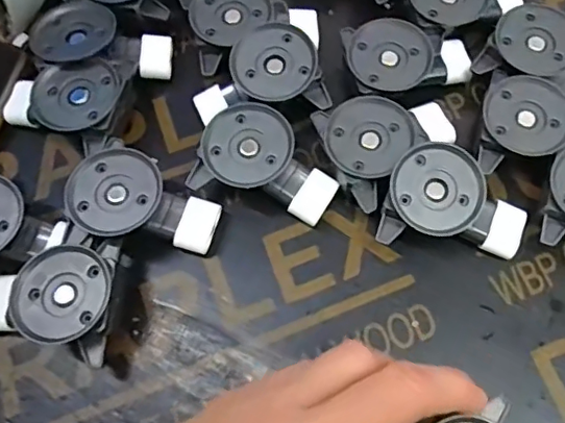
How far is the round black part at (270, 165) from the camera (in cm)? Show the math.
Edge pixels: (200, 139), (339, 185)
True size ~ 7.2 cm
Size in the image = sqrt((339 - 200)**2 + (185 - 139)**2) = 146 px
Focal length ~ 580 px
Depth = focal length * true size / size in the image = 580 * 7.2 / 146 = 28.6 cm
